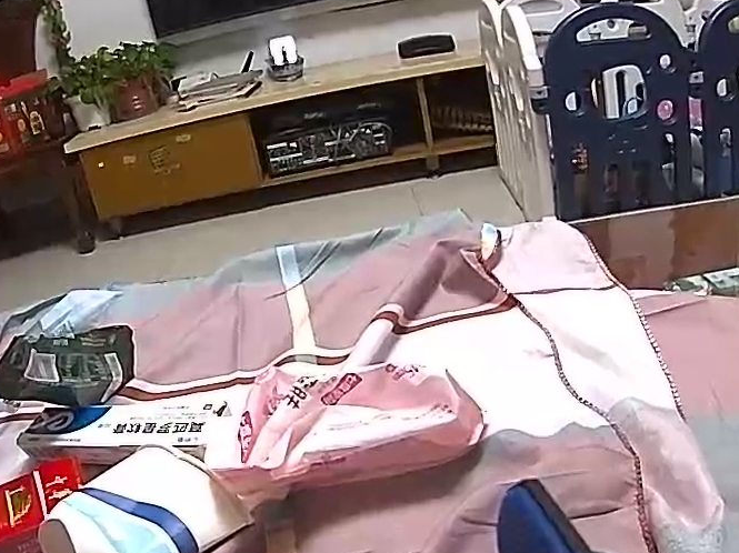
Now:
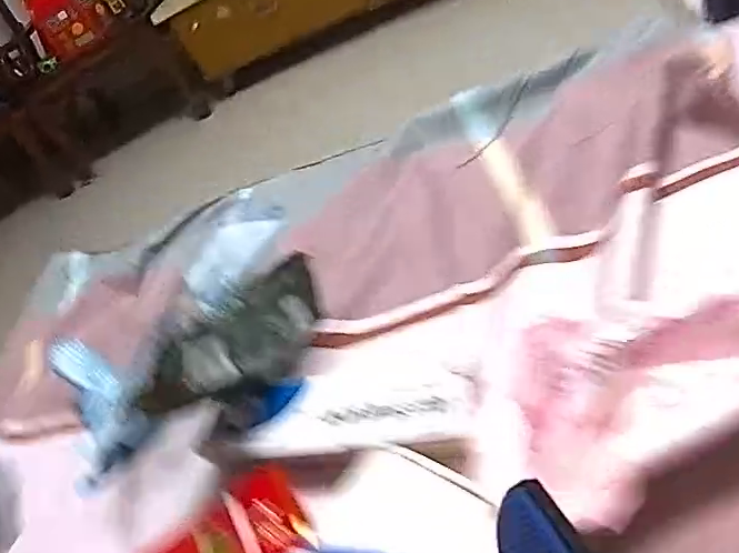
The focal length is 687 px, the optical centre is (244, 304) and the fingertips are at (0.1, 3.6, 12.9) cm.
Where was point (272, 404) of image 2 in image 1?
[79, 418]
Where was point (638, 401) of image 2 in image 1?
[321, 422]
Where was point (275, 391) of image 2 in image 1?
[84, 411]
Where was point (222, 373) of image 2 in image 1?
[48, 381]
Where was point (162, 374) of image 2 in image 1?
[4, 377]
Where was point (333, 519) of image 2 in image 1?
[104, 481]
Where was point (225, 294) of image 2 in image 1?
[64, 330]
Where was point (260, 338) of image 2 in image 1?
[81, 367]
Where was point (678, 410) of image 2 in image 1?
[348, 430]
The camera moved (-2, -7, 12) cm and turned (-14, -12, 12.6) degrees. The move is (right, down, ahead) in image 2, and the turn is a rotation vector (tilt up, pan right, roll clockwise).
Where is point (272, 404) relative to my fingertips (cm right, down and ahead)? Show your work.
Match in image 1: (79, 418)
Lens distortion: small
With the camera's turn undone = (79, 418) rotated by (14, 12, -12.6) degrees = (236, 265)
Disparity in y = 265 - 404 = -139 px
Pixels from centre = 265 - 304 = -39 px
Depth = (focal length * move down - pixels from centre * move ahead) / disparity = (687 * (-7) - (-39) * 12) / (-139) = (-4809 - (-468)) / (-139) = -4341 / (-139) = 31.2 cm
Right of the camera = (x - centre x) * depth / focal length = (272 - 244) * 31.2 / 687 = 1.3 cm
Down from the camera = (y - centre y) * depth / focal length = (404 - 304) * 31.2 / 687 = 4.5 cm
Offset = (right, down, depth) - fingertips = (1.3, 4.5, 31.2) - (0.1, 3.6, 12.9) = (1.2, 0.9, 18.3) cm
Between the fingers? no
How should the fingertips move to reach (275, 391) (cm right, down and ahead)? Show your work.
Match in image 1: (84, 411)
Lens distortion: small
With the camera's turn undone = (84, 411) rotated by (14, 12, -12.6) degrees = (239, 258)
Disparity in y = 258 - 391 = -133 px
Pixels from centre = 258 - 304 = -46 px
Depth = (focal length * move down - pixels from centre * move ahead) / disparity = (687 * (-7) - (-46) * 12) / (-133) = (-4809 - (-552)) / (-133) = -4257 / (-133) = 32.0 cm
Right of the camera = (x - centre x) * depth / focal length = (275 - 244) * 32.0 / 687 = 1.4 cm
Down from the camera = (y - centre y) * depth / focal length = (391 - 304) * 32.0 / 687 = 4.1 cm
Offset = (right, down, depth) - fingertips = (1.4, 4.1, 32.0) - (0.1, 3.6, 12.9) = (1.3, 0.5, 19.1) cm
Between the fingers? no
